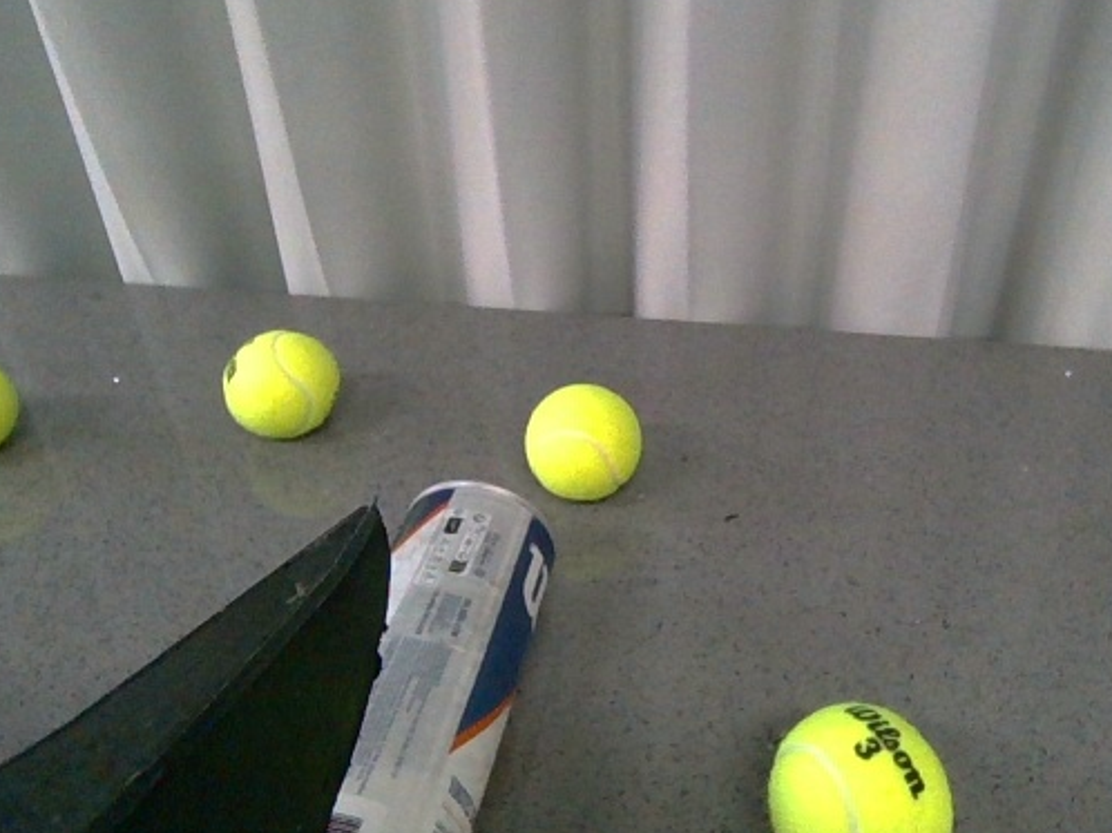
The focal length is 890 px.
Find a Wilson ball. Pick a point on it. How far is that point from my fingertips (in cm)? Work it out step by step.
Where the fingertips would meet: pixel (742, 538), depth ≈ 10.0 cm
Wilson ball: pixel (858, 784), depth ≈ 29.8 cm
Forward = object depth − fingertip depth = 29.8 − 10.0 = 19.8 cm
Right of the fingertips ≈ 5.5 cm
Down from the fingertips ≈ 12.8 cm
Straight-line distance = √(forward² + right² + down²) = √(19.8² + 5.5² + 12.8²) = 24.2 cm
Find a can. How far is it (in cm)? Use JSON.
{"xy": [454, 664], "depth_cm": 33.6}
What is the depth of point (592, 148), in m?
0.667
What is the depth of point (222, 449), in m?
0.556
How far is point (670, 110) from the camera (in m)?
0.626
